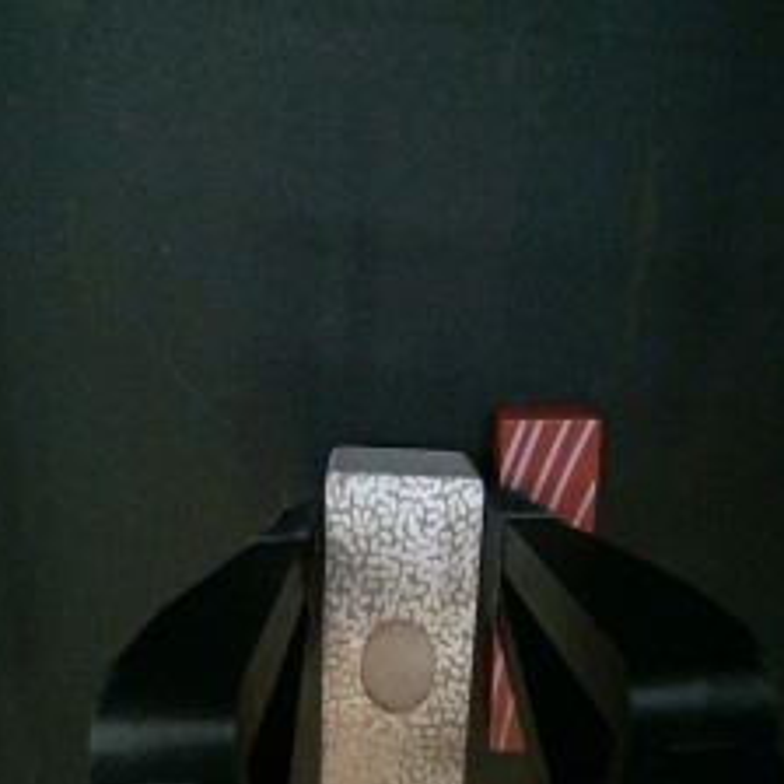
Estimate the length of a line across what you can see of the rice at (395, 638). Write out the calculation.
True size ≈ 3.5 cm
Edges: (327, 637), (474, 640)
Size in the image = √((474 − 327)² + (640 − 637)²) = 147 px
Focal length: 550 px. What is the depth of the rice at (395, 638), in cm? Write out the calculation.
Distance = focal length × true size / size in the image = 550 × 3.5 / 147 = 13.1 cm
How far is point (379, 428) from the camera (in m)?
0.147
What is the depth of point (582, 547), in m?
0.101
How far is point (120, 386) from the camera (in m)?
0.153
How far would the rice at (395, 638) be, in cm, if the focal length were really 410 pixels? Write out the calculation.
Distance = focal length × true size / size in the image = 410 × 3.5 / 147 = 9.8 cm
